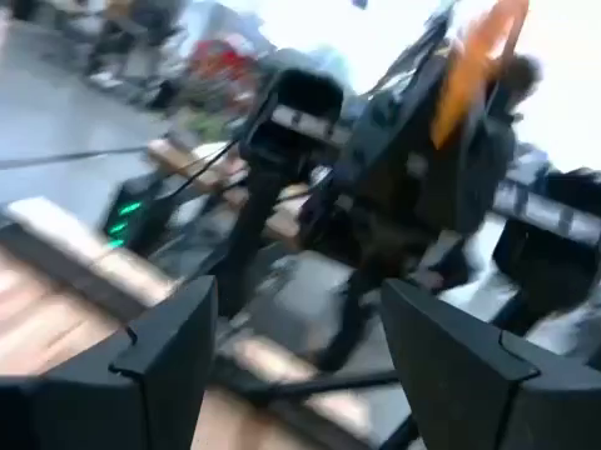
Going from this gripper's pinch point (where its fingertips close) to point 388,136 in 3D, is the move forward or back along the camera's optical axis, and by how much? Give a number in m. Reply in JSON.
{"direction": "forward", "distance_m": 0.071}

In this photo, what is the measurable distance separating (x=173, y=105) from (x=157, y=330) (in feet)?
17.706

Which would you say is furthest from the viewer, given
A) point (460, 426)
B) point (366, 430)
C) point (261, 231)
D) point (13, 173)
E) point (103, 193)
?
point (103, 193)

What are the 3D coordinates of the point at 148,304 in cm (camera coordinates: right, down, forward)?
(-25.0, 13.1, 64.9)

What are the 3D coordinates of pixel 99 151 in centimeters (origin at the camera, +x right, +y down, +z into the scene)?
(-170.3, -62.1, 331.8)

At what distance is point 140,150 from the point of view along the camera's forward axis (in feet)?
12.930

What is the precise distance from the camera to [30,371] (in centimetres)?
44.4

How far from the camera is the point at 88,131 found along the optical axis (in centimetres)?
353.4

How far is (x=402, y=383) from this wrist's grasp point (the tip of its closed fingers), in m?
0.031

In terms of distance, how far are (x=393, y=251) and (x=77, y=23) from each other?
5726 millimetres

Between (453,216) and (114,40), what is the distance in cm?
557.6

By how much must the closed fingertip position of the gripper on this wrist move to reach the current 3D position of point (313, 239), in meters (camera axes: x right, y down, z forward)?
(0.009, -0.008, 0.236)

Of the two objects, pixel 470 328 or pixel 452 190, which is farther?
pixel 452 190

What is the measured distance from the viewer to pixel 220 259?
0.570 metres

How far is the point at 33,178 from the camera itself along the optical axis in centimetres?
240.8

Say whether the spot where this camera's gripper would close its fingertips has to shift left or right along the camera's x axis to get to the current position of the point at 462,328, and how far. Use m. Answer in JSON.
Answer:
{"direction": "right", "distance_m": 0.029}

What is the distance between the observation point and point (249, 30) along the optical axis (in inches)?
185.93

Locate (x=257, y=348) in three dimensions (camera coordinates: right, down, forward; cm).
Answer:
(-7.7, 21.7, 71.0)

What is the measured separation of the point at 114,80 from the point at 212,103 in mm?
1240

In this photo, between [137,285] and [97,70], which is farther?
[97,70]

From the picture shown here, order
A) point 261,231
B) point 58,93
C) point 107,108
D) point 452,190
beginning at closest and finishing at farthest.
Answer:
point 452,190
point 261,231
point 58,93
point 107,108

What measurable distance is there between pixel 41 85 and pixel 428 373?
194.04 inches

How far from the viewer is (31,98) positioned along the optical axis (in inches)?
137.97

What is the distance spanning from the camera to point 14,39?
447.2 cm

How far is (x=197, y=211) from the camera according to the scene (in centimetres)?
218.4

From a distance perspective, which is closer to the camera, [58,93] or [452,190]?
[452,190]

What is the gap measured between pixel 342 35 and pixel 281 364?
4.052 metres
